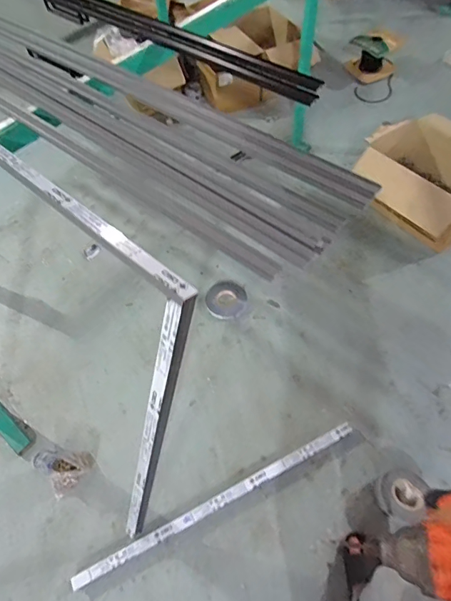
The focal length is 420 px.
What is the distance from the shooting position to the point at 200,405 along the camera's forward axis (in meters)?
1.486

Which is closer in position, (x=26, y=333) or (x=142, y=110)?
(x=142, y=110)

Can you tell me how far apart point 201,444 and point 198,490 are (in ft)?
0.477

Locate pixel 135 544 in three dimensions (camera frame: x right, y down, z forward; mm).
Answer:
(-267, 726, 1239)

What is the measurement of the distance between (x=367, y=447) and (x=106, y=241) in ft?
3.536

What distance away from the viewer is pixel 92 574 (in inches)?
47.56

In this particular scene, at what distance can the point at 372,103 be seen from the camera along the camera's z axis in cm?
233.0

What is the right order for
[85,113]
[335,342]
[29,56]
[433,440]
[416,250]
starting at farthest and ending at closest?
[416,250] → [335,342] → [433,440] → [29,56] → [85,113]

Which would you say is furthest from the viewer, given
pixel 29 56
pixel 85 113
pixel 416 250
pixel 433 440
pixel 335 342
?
pixel 416 250

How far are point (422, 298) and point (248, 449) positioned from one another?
87.7cm

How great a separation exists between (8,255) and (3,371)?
0.569 m

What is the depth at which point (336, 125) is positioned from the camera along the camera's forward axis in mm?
2091

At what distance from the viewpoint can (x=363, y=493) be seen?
1296mm

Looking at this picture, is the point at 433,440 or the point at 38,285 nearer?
the point at 433,440

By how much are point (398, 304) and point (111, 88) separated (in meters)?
1.243

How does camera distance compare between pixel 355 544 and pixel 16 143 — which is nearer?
pixel 16 143

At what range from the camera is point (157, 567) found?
1215 mm

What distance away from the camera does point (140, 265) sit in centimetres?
72.4

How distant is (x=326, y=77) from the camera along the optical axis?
208.9 cm

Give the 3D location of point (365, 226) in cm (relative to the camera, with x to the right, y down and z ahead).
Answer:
(61.5, -32.4, 182.3)

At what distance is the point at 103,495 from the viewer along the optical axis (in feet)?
4.370

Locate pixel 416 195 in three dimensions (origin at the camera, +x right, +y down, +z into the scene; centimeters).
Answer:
(72.8, -39.9, 158.6)

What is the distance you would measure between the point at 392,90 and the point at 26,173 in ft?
7.130
